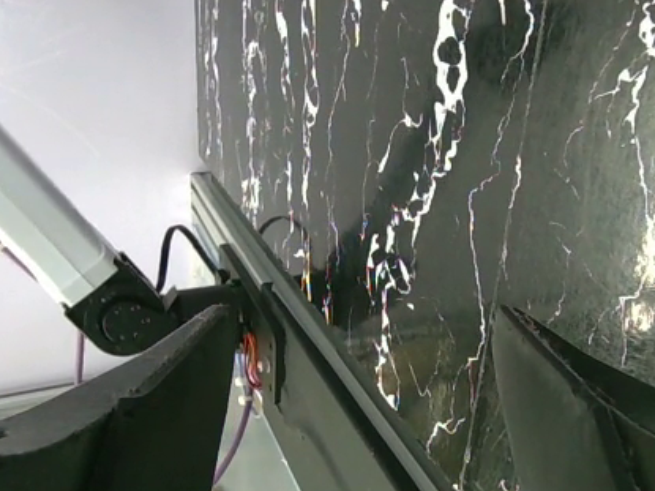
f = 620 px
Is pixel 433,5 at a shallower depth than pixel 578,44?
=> No.
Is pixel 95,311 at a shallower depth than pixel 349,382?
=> No.
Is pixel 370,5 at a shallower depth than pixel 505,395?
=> No.
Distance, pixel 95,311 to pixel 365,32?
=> It comes to 321 millimetres.
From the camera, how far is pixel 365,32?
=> Pixel 365,32 sits about 309 millimetres away.
